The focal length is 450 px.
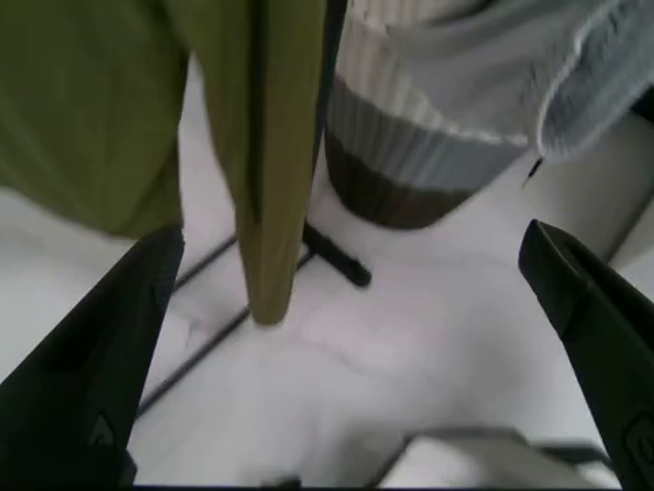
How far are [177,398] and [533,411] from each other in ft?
2.250

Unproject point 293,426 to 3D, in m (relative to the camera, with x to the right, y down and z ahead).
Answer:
(-0.061, 0.330, 0.806)

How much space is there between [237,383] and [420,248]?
50.8 cm

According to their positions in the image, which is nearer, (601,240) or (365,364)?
(365,364)

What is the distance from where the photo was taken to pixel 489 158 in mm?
856

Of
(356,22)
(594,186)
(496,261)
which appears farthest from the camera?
(594,186)

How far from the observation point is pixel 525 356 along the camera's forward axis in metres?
0.939

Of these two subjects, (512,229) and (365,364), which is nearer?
(365,364)

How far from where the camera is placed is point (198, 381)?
821mm

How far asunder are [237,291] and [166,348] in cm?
17.6

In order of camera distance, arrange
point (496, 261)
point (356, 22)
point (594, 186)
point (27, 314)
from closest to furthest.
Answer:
point (356, 22) → point (27, 314) → point (496, 261) → point (594, 186)

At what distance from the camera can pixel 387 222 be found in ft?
3.375

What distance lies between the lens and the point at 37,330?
820 millimetres

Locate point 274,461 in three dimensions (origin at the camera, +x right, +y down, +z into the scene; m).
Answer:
(-0.092, 0.379, 0.772)

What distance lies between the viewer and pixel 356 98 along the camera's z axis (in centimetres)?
81.3

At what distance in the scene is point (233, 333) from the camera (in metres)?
0.873

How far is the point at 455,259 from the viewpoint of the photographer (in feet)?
3.419

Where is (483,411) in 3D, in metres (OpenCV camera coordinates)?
(0.302, 0.322, 0.867)

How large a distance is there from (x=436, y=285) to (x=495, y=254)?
182 mm

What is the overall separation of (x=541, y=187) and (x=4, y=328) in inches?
50.42

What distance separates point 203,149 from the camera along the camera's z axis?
1.079 metres

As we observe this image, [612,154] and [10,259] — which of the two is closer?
[10,259]

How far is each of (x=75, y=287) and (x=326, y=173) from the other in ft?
1.998
